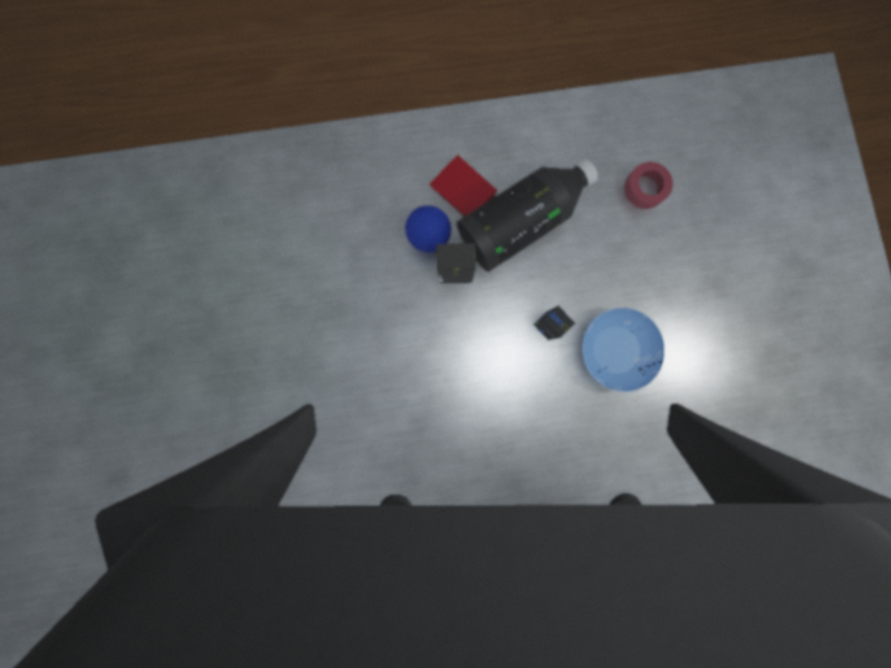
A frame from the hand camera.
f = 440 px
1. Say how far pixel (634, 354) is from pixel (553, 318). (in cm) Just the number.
13.3
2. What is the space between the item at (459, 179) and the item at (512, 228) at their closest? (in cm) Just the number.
0.9
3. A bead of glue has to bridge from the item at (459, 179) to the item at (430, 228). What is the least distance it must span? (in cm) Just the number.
2.2
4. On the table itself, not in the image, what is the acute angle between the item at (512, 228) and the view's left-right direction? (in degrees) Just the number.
34
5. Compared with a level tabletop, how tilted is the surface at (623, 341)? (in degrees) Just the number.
0
